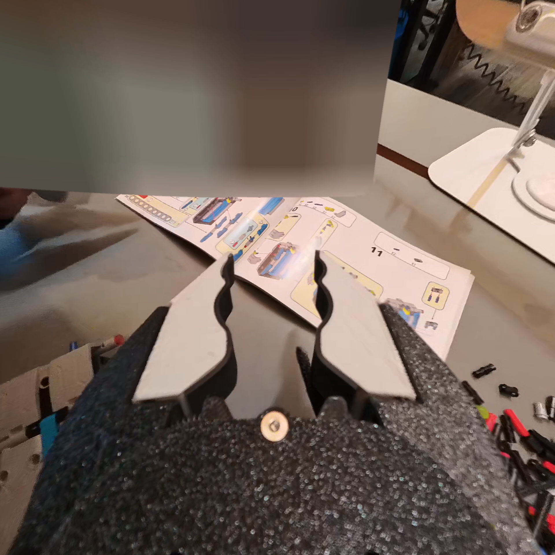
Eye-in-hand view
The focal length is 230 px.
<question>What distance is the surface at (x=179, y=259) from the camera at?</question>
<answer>232 millimeters</answer>
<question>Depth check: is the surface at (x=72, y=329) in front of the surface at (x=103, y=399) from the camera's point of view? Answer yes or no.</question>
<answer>No</answer>
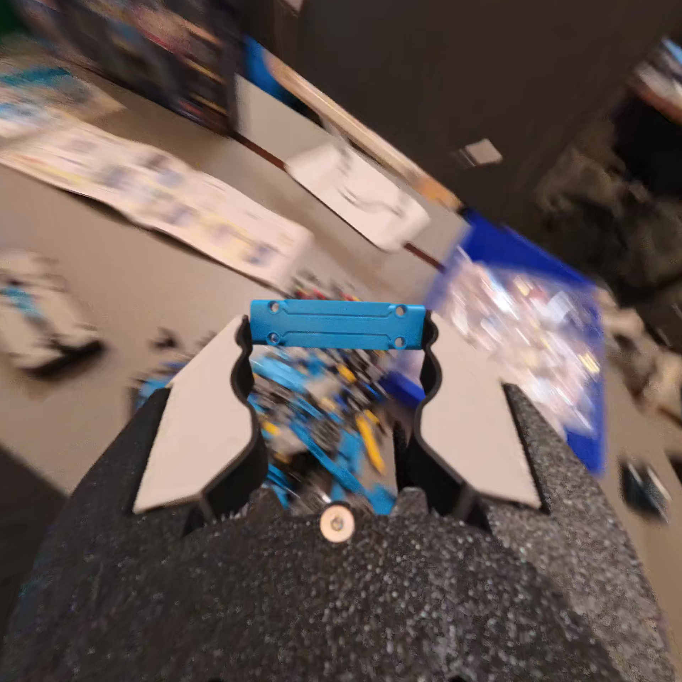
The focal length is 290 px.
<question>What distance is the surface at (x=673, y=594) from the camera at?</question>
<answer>344 millimeters</answer>
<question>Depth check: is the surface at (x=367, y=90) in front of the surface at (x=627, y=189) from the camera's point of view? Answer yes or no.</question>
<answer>Yes</answer>
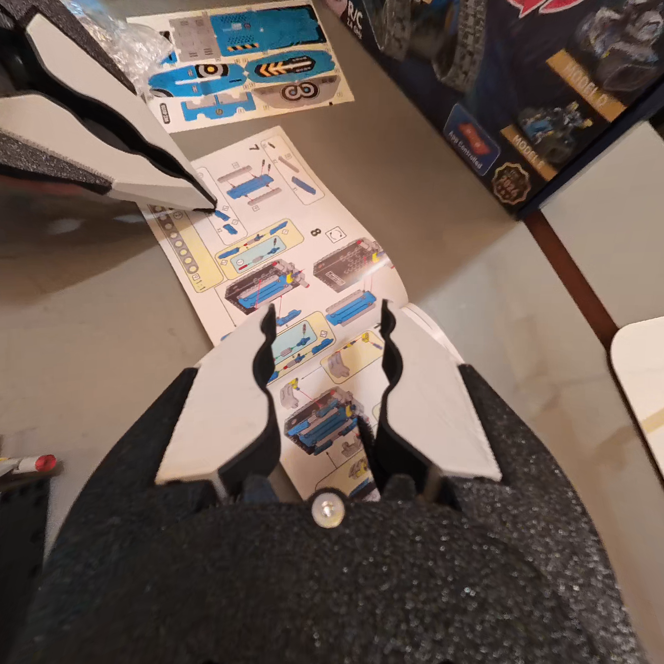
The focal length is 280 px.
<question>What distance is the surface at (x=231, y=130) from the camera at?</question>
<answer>225 millimeters</answer>
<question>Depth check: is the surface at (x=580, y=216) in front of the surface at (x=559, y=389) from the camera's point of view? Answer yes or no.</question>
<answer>No</answer>
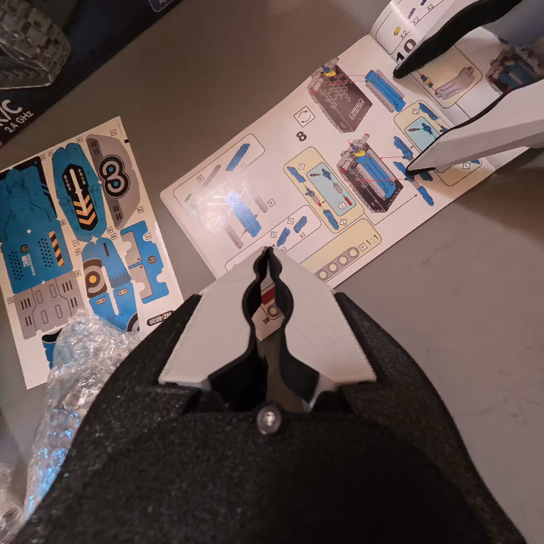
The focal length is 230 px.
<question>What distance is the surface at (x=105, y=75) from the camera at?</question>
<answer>178 millimeters</answer>
